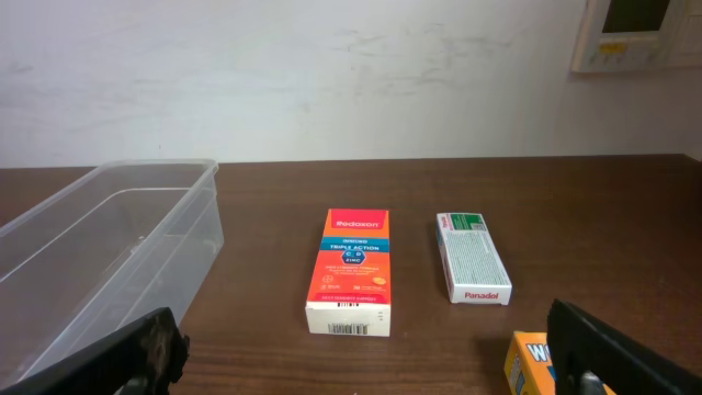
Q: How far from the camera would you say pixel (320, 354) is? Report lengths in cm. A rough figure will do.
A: About 29 centimeters.
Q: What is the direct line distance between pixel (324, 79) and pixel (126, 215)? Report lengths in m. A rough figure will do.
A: Somewhere around 0.35 meters.
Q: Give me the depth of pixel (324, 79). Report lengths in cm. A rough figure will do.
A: Approximately 58 centimeters.
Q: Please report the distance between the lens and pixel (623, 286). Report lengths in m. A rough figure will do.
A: The depth is 0.34 meters.
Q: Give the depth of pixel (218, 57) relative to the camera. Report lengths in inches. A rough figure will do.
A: 22 inches or so.
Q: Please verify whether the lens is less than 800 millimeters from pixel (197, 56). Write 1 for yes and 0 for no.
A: 1
